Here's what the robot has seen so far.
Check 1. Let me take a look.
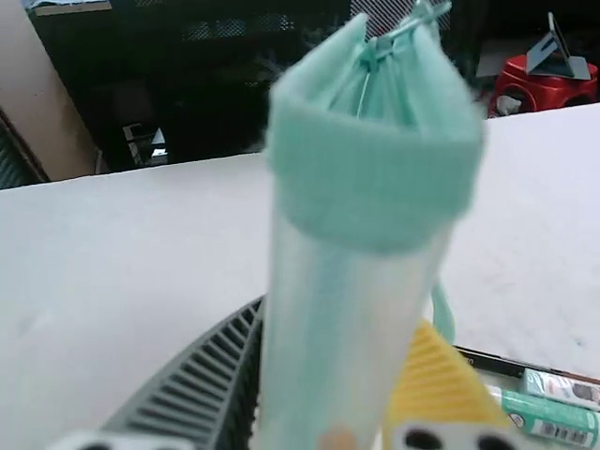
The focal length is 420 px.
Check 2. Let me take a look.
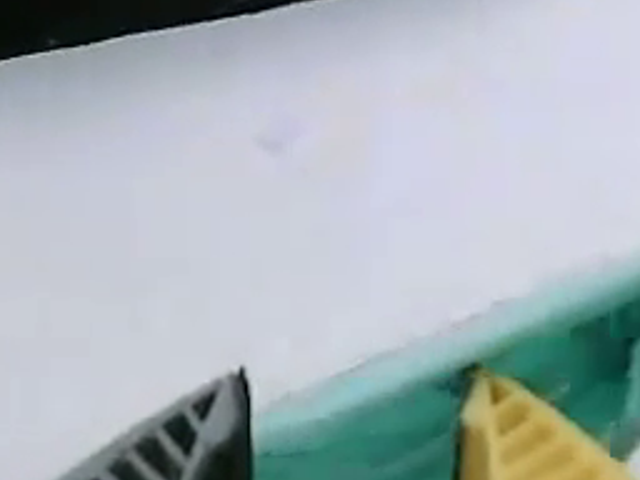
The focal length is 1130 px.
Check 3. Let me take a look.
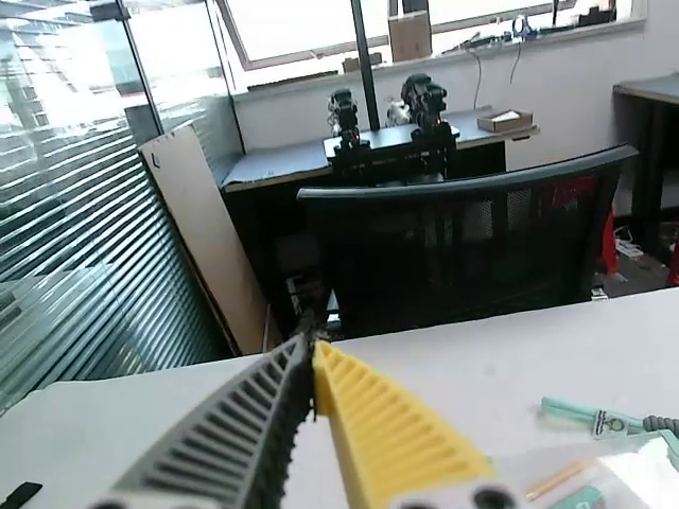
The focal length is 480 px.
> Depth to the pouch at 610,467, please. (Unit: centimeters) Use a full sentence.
The distance between the lens and the pouch at 610,467 is 42.3 centimeters.
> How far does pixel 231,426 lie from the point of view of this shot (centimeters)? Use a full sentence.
Seen from the camera, pixel 231,426 lies at a depth of 9.4 centimeters.
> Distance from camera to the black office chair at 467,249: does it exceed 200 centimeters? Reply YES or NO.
NO
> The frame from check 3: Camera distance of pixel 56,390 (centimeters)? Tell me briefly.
The z-distance from the camera to pixel 56,390 is 70.3 centimeters.
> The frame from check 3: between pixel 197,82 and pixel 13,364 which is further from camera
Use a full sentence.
Between pixel 197,82 and pixel 13,364, the more distant from the lens is pixel 197,82.
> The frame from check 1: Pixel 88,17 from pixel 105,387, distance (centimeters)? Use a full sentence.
The vector from pixel 88,17 to pixel 105,387 has a length of 121.2 centimeters.
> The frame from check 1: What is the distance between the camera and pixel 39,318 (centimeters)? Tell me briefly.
The camera sees pixel 39,318 at a depth of 31.1 centimeters.
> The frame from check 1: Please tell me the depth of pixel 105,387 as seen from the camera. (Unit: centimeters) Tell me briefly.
The picture puts pixel 105,387 at a depth of 26.5 centimeters.
